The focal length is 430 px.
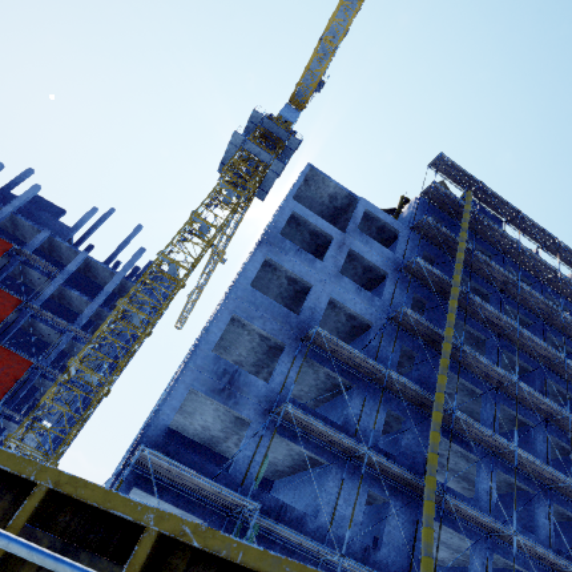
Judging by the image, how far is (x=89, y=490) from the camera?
8.85ft

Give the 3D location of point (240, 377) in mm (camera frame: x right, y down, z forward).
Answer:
(-1893, 3939, 18419)

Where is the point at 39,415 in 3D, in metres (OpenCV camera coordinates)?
(-14.22, 7.58, 25.62)

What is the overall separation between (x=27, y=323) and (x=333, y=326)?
31.0 m

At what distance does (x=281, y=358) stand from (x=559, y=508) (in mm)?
17865

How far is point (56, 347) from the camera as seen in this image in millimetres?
38845

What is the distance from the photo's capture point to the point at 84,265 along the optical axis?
45.8 metres

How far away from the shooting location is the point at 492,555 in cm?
1911

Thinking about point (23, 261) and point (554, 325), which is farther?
point (23, 261)

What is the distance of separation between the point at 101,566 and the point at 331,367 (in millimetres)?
18580

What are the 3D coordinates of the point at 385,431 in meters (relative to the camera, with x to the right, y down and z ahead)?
(5.80, 8.41, 24.08)

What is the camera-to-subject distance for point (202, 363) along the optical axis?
18.1 meters

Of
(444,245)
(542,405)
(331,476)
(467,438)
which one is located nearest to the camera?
(331,476)

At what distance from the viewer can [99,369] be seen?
38.9 m

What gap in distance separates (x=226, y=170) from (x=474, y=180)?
835 inches

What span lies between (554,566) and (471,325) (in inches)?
510

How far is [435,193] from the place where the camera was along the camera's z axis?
30.1m

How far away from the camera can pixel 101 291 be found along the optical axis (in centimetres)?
4294

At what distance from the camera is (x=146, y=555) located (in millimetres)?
2436

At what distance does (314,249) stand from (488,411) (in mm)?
14011

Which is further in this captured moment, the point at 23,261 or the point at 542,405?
the point at 23,261

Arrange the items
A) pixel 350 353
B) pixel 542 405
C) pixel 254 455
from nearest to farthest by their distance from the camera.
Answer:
pixel 254 455
pixel 350 353
pixel 542 405
